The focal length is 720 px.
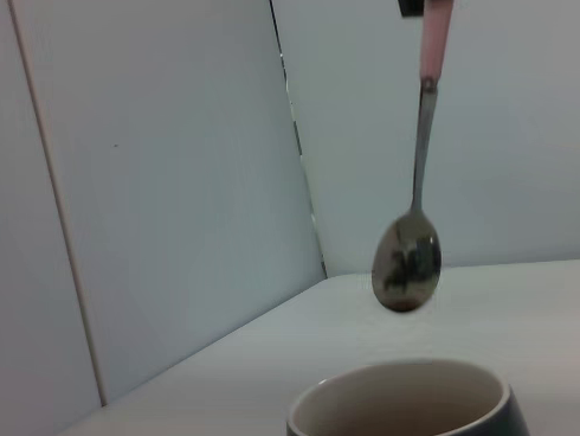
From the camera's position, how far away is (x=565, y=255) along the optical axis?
30.48 inches

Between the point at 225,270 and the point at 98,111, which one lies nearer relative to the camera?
the point at 98,111

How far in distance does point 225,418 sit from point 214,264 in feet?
0.799

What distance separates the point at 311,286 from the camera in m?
0.904

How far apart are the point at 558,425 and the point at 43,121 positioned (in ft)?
1.411

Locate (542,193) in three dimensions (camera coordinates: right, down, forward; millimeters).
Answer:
(267, -26, 773)

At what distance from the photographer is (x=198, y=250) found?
72.4 centimetres

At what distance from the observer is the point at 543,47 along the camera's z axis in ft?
2.434

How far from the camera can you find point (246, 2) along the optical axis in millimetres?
850

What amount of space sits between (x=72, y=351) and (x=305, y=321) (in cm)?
24.6

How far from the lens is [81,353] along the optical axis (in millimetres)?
587

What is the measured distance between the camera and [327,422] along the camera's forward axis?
0.281m

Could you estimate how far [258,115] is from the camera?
844mm

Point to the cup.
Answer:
[411, 431]

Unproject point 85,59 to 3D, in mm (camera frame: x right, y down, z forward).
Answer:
(-177, -138, 622)

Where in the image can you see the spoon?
(419, 183)

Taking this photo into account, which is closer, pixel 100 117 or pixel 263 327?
pixel 100 117

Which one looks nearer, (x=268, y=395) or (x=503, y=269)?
(x=268, y=395)

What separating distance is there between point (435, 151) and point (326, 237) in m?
0.187
